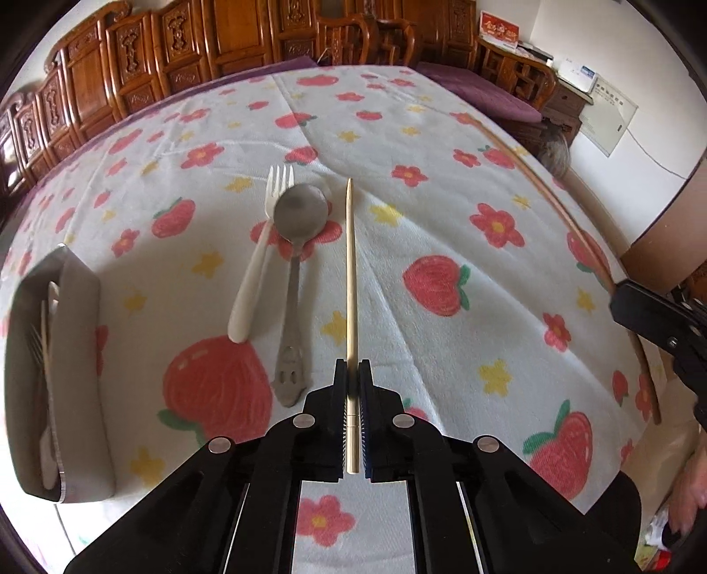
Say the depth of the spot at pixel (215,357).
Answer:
approximately 0.155 m
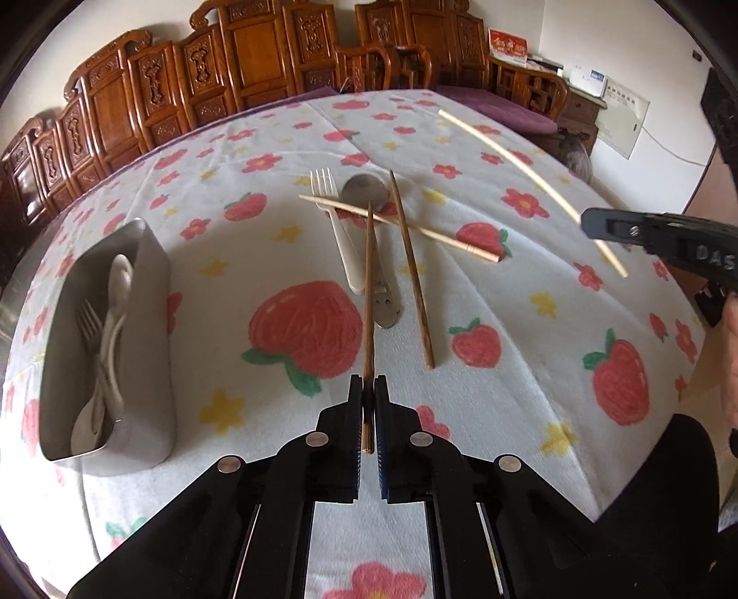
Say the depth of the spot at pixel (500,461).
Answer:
approximately 0.067 m
